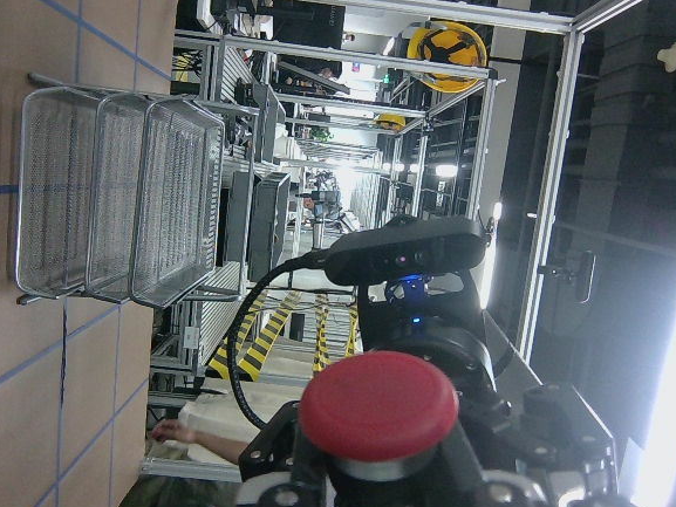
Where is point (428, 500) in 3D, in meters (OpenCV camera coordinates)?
(0.018, 0.050, 0.111)

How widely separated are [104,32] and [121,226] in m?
0.352

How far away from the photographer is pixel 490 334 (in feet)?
1.311

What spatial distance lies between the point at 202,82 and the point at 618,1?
1326mm

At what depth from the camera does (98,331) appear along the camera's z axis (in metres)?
0.982

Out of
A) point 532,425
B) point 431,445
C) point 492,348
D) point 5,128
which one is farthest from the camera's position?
point 5,128

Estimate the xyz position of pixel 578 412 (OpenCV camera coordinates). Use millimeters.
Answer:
(99, 66, 225)

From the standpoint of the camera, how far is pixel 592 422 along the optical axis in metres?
0.218

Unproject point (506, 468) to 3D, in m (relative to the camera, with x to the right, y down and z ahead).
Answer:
(0.064, 0.082, 0.207)

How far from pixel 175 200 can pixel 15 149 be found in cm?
23.0

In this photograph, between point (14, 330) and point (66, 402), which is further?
point (66, 402)

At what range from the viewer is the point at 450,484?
0.112 m

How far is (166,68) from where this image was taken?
3.968 ft

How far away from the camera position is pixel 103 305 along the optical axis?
3.262 feet

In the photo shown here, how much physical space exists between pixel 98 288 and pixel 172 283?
4.86 inches

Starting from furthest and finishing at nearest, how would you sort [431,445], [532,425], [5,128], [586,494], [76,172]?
1. [76,172]
2. [5,128]
3. [532,425]
4. [586,494]
5. [431,445]

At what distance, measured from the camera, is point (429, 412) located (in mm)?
123

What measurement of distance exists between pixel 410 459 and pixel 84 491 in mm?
1072

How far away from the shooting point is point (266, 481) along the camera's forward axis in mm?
115

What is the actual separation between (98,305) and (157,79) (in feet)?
1.647

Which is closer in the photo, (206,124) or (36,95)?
(36,95)

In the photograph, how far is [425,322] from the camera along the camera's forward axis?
0.957ft

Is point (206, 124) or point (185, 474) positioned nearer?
point (206, 124)
